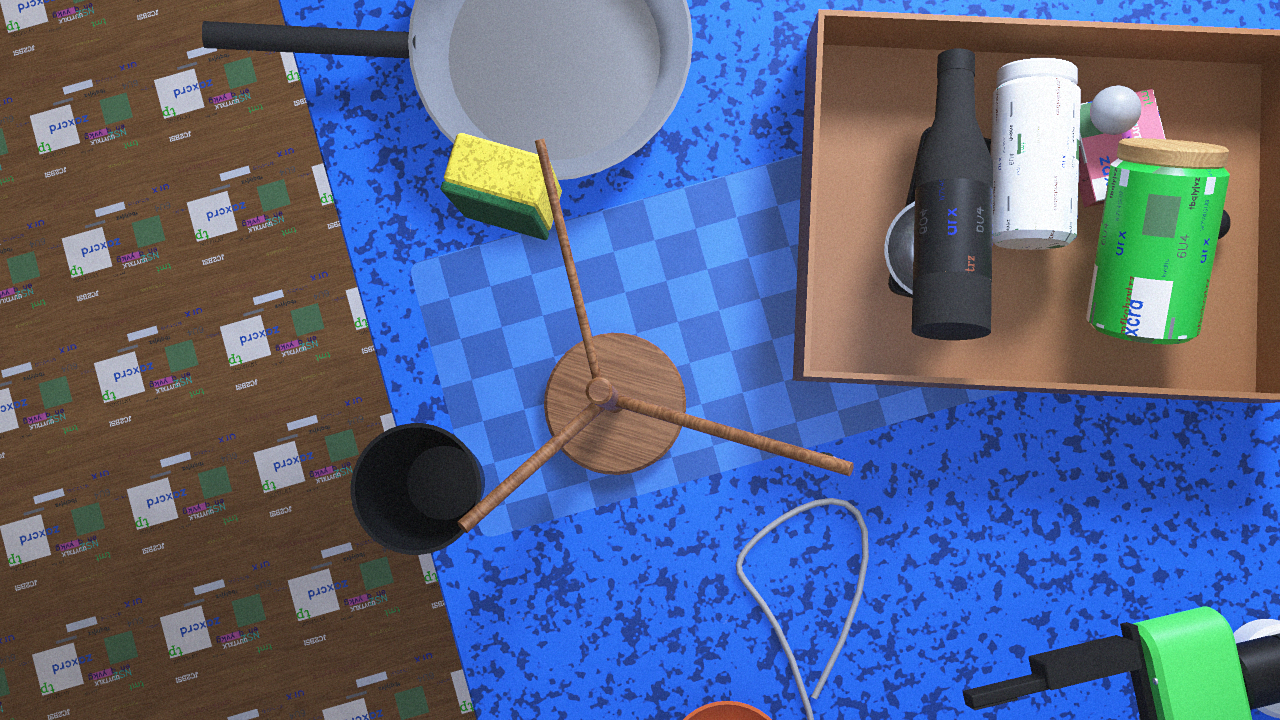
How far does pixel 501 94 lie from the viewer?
1.037 meters

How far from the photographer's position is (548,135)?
1.034m

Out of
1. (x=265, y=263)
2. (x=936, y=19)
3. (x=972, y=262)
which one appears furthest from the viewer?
(x=265, y=263)

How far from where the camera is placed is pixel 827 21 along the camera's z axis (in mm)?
980

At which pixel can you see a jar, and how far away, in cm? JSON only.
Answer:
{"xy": [1158, 240], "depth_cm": 91.7}

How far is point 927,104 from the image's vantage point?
103.3 cm

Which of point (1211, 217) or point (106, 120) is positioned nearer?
point (1211, 217)

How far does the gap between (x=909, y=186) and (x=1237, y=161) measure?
0.933 ft

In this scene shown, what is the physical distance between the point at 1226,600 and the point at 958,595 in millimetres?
227

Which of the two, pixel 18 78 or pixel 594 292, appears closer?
pixel 594 292

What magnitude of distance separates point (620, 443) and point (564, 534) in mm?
93

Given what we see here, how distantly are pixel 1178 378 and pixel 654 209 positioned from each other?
18.61 inches

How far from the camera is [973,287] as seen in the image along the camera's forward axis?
0.901 meters

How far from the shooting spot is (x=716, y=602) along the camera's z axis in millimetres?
1011

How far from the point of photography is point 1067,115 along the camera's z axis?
960 millimetres

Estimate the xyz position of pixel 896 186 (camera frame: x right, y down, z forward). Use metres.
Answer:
(0.223, -0.151, 1.029)

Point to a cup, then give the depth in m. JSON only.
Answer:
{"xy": [415, 488], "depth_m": 0.914}

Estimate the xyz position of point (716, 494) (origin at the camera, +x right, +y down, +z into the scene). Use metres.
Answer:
(0.066, 0.115, 1.017)

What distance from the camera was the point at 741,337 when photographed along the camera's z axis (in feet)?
3.363
